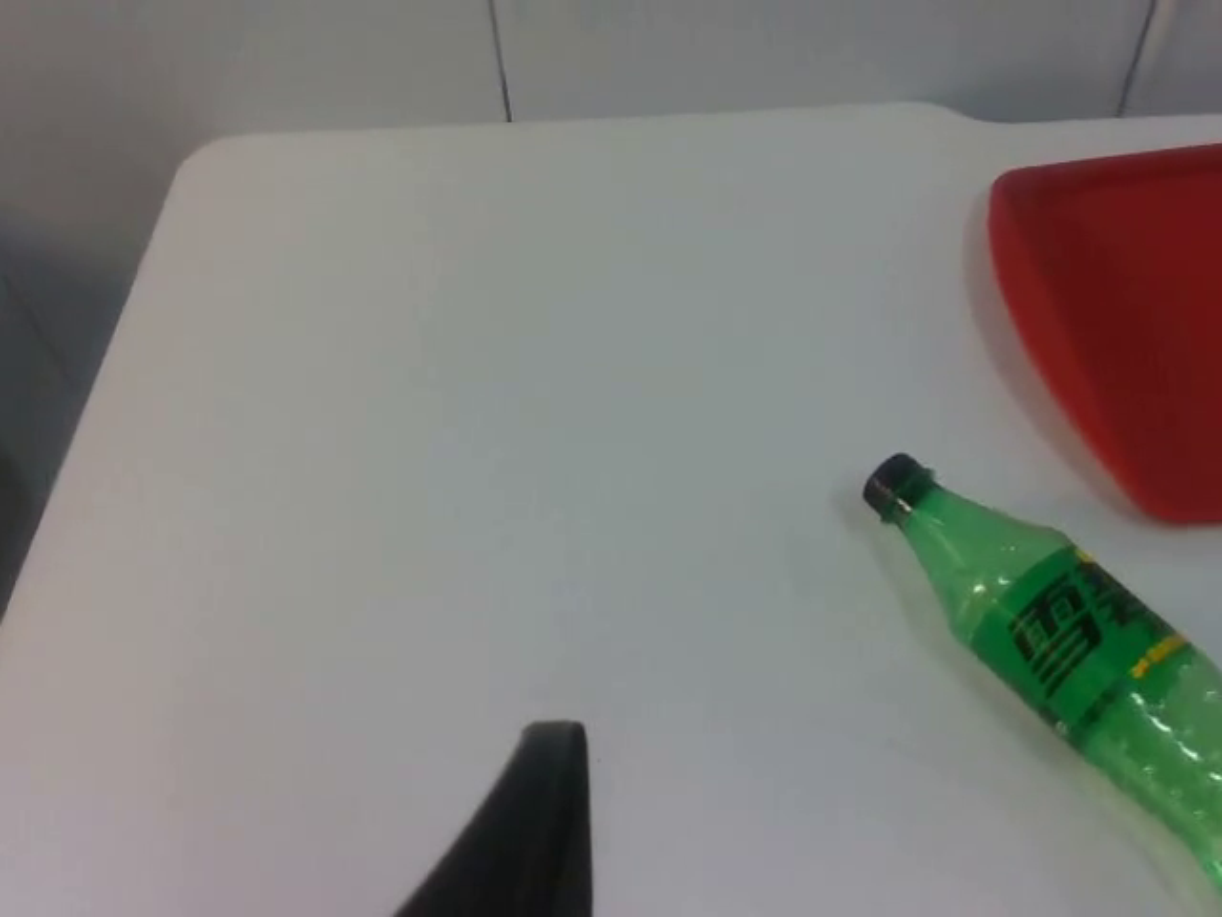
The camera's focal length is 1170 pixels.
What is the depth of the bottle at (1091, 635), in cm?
45.7
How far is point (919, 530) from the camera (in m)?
0.52
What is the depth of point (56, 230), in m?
0.83
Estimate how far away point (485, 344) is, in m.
0.65
